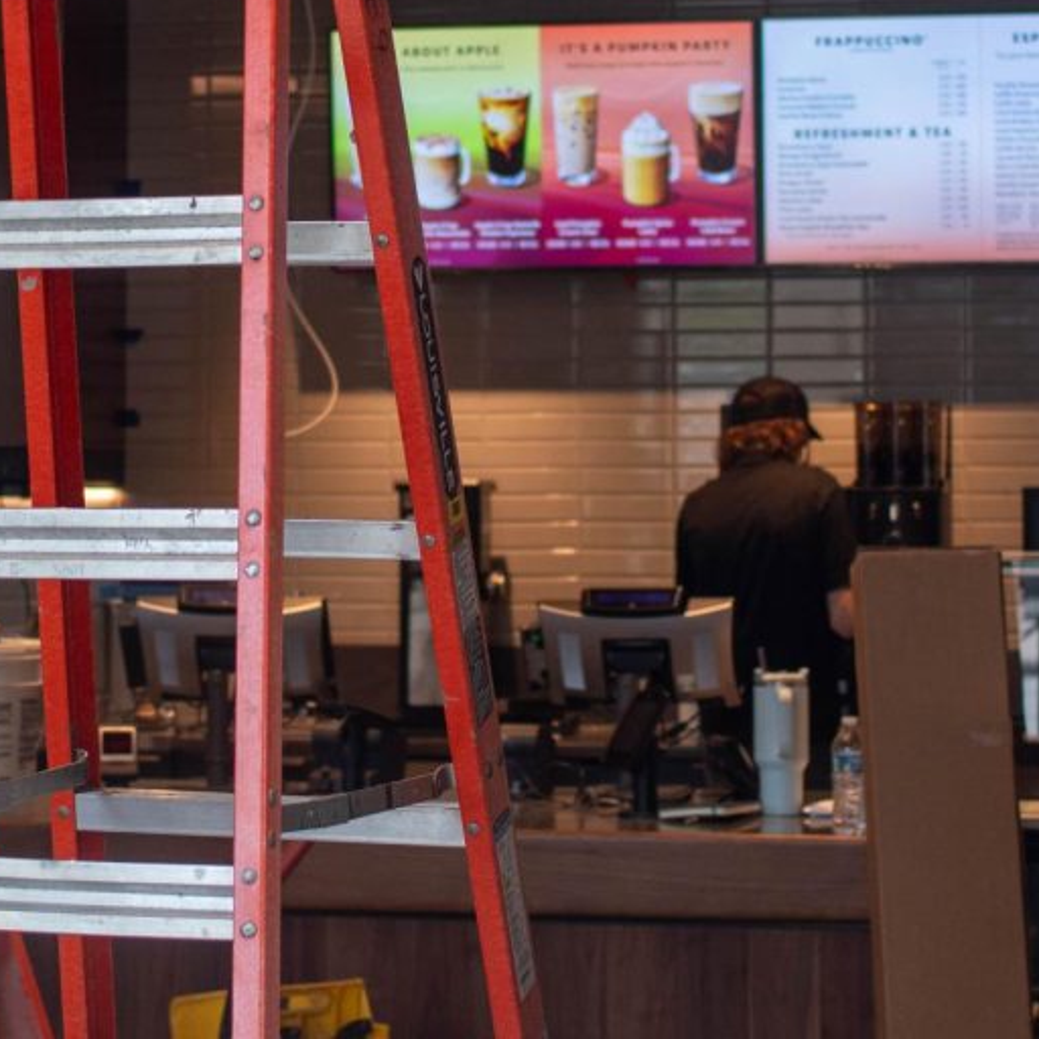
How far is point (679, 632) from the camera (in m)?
5.238
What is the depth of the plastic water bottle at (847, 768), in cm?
431.6
